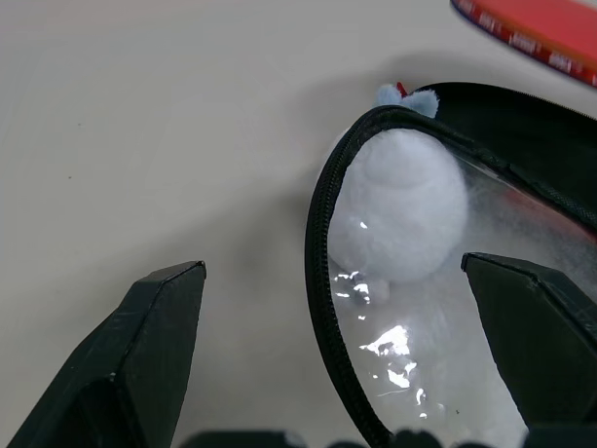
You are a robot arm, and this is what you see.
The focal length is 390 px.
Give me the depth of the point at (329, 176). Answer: About 115 mm.
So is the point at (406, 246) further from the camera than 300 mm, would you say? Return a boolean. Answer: False
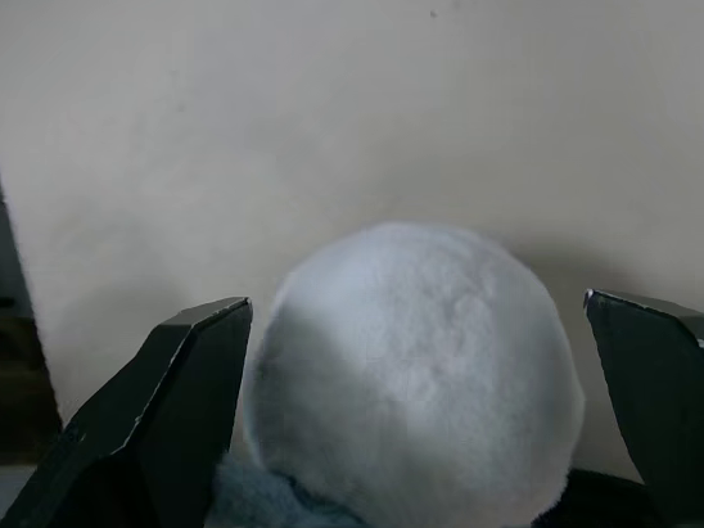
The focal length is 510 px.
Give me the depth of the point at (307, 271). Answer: About 103 mm.
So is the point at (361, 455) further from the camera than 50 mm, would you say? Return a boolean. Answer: True
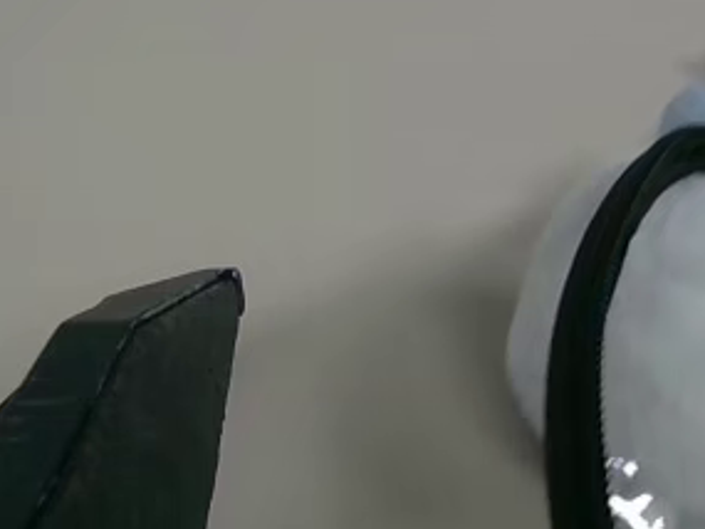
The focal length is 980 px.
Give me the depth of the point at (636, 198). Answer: About 141 mm.
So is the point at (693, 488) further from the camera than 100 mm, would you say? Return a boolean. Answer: True
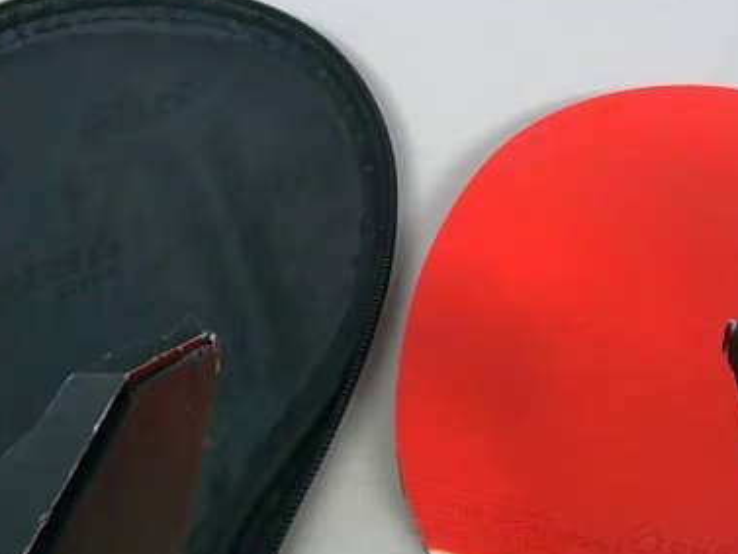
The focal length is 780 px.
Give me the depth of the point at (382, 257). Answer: About 210 mm.
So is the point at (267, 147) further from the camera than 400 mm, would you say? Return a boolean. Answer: False
